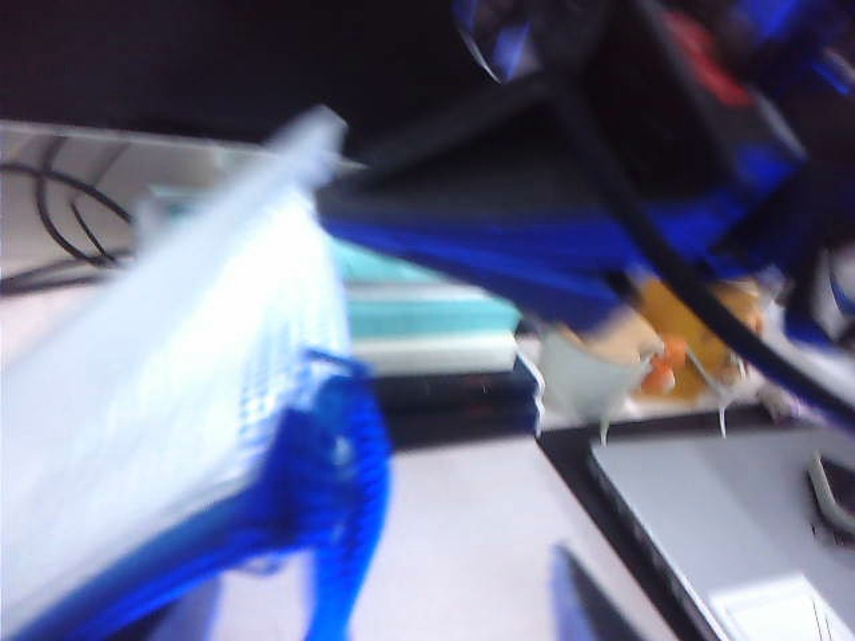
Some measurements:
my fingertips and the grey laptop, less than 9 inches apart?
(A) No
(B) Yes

(A) No

